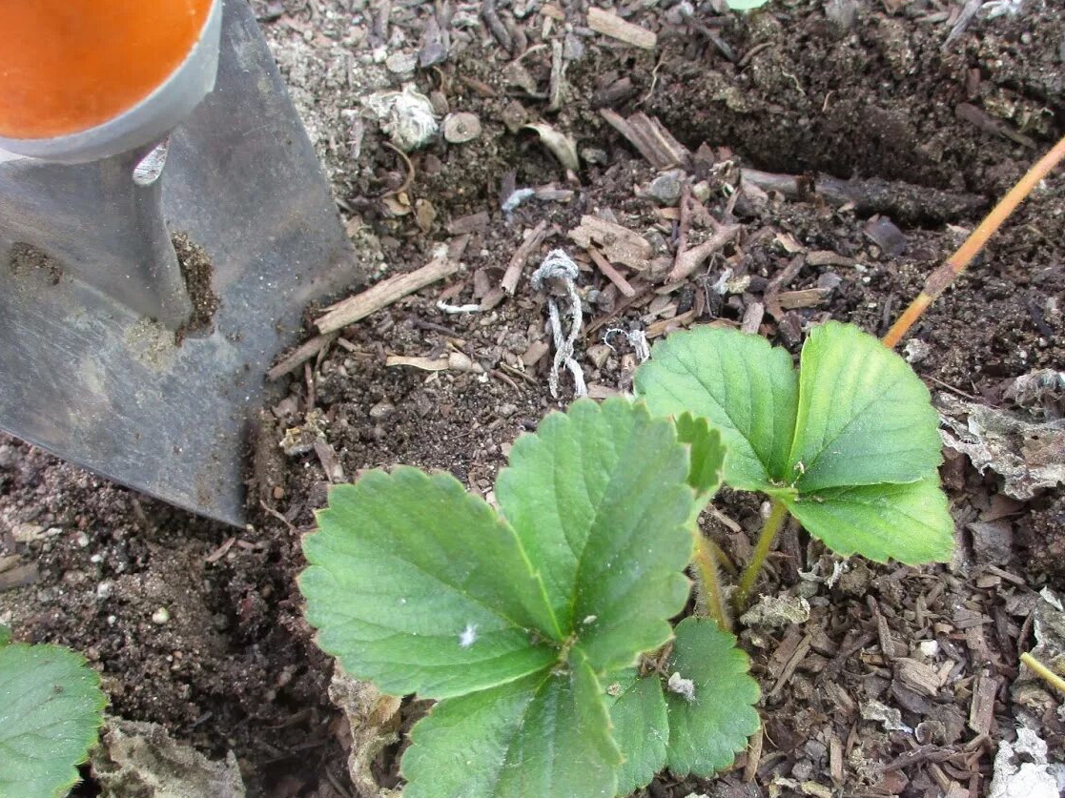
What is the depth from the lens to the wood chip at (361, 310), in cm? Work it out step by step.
Edges: (267, 374), (455, 260)
True size across the view ≈ 4.4 cm
Size in pixels = √((455 - 267)² + (374 - 260)²) = 220 px
Focal length ≈ 1330 px
Depth = focal length × true size / size in pixels = 1330 × 4.4 / 220 = 26.6 cm
